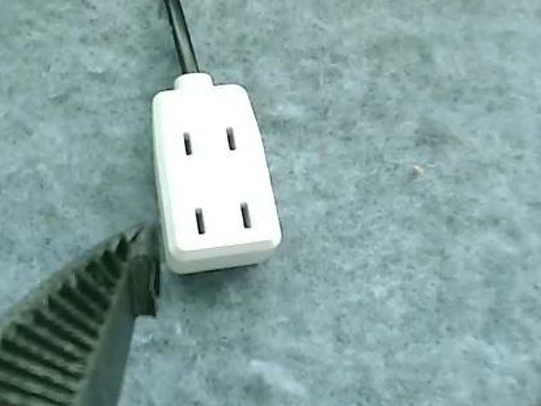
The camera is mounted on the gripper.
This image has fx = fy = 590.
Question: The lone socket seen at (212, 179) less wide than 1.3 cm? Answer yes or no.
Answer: No.

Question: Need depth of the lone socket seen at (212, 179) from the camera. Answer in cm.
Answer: About 15.6 cm.

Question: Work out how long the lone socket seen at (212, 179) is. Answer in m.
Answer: About 0.057 m.

